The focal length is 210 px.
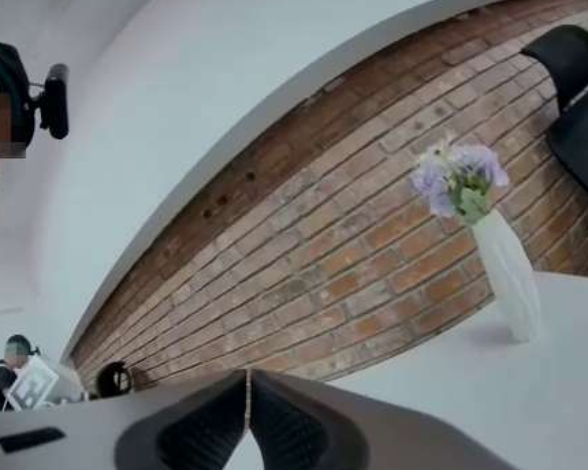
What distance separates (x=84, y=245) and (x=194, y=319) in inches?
29.11

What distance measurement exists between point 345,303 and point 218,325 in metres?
0.417

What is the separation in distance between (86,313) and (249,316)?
100.5cm

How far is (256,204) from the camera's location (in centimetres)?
61.1

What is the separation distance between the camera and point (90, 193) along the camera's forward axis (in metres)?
0.705

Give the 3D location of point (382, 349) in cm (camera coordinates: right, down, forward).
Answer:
(23.5, 27.7, 47.2)

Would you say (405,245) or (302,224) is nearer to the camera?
(405,245)

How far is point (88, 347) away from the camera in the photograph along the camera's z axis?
3.057 feet

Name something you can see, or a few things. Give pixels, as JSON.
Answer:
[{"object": "vase", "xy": [508, 275]}]

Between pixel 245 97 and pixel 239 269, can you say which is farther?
pixel 239 269

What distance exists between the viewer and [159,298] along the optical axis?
70.4 cm

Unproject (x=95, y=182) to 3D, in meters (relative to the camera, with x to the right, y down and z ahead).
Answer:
(-0.906, -0.294, 0.697)

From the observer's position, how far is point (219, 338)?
1.987 ft

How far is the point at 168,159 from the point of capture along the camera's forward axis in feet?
1.791

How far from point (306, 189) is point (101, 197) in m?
0.858

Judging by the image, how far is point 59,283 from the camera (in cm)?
84.3

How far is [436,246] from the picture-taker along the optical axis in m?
0.471

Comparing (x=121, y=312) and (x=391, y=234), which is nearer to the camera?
(x=391, y=234)
